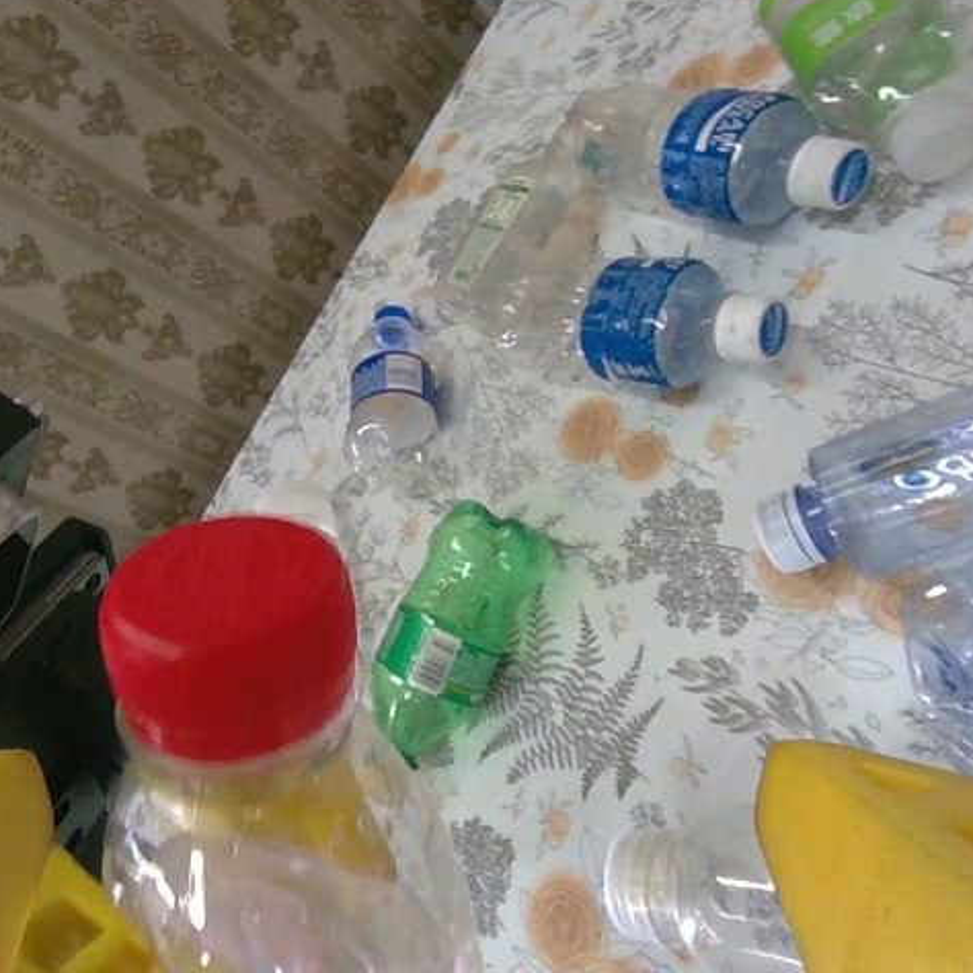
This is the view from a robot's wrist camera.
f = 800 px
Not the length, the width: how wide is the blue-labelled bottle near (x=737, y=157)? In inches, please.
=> 2.4in
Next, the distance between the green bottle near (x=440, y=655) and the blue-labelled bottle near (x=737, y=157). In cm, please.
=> 28.2cm
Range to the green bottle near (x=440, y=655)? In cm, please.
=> 40.5cm
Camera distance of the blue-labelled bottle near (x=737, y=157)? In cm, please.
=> 37.9cm
